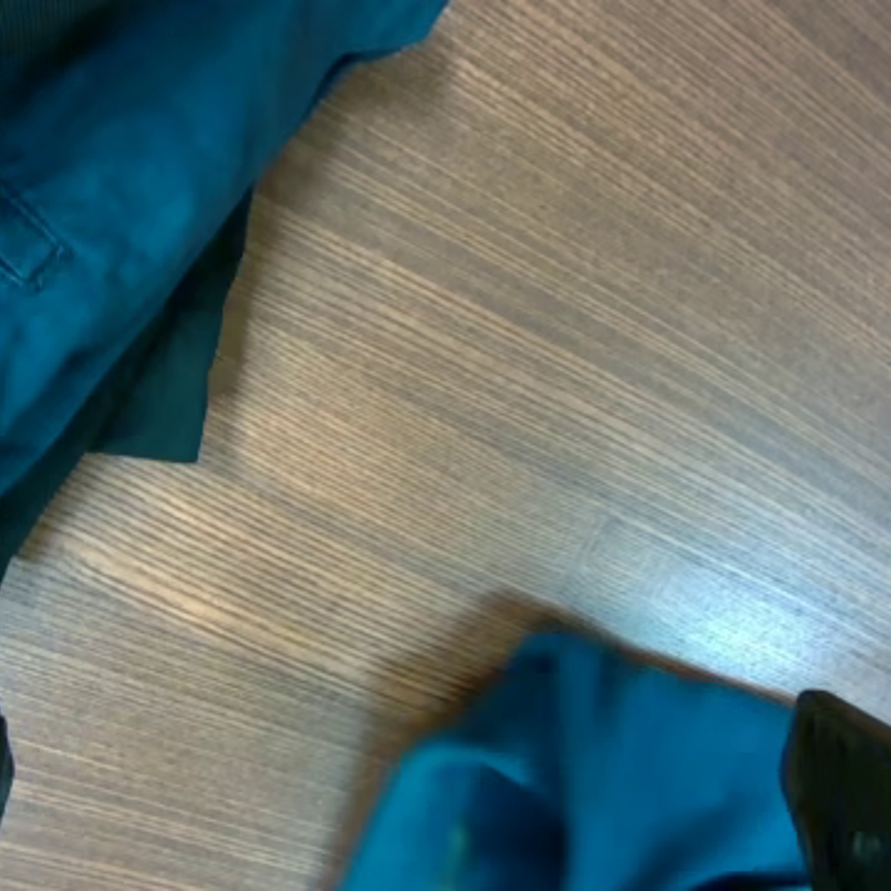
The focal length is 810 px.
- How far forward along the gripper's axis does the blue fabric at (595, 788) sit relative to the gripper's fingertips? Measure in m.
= 0.144
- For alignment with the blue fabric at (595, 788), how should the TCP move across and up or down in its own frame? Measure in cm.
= 7.3 to the right, then 17.6 down
